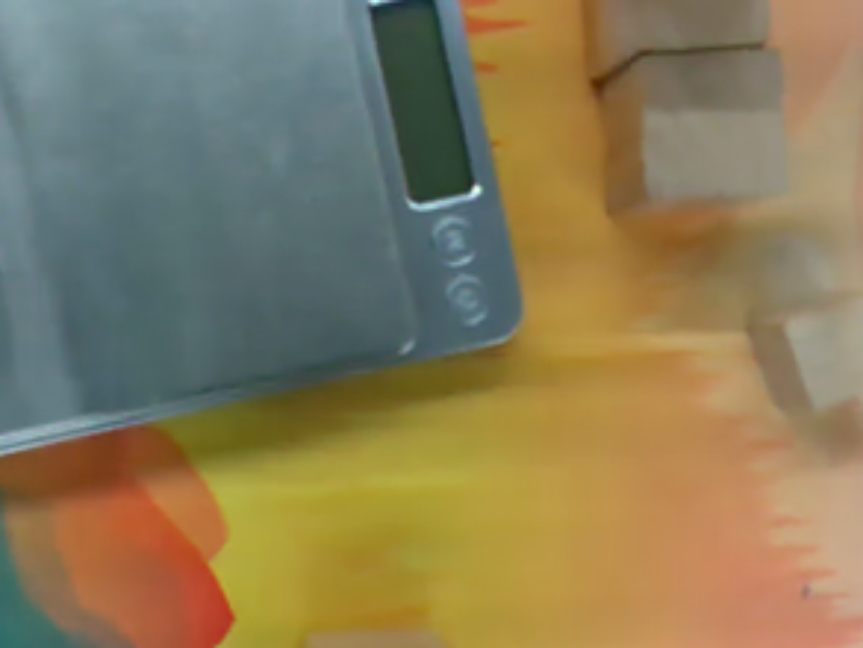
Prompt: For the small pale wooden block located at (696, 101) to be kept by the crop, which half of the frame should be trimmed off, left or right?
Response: Left.

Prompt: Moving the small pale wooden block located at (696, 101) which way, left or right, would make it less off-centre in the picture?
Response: Left.

